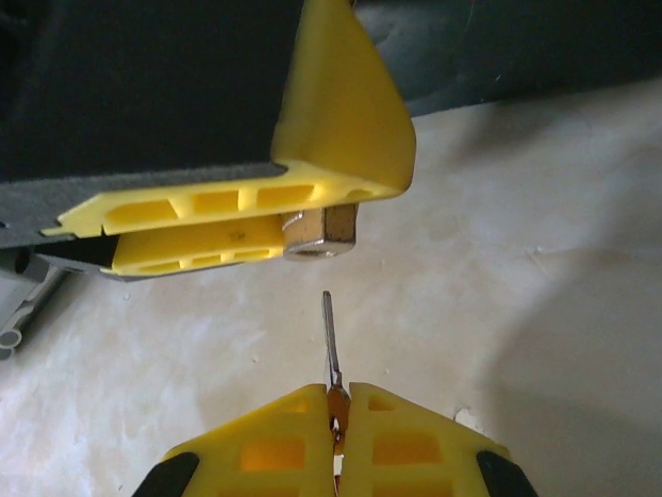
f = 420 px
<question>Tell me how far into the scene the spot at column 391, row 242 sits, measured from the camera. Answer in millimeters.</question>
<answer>133</answer>
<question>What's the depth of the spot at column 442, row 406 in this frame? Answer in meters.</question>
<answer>0.098</answer>
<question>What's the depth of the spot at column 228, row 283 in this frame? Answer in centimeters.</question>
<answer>16.9</answer>
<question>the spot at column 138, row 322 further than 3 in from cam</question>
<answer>yes</answer>
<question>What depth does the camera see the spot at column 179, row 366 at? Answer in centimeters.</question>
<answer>16.0</answer>
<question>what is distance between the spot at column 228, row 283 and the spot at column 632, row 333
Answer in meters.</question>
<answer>0.133</answer>
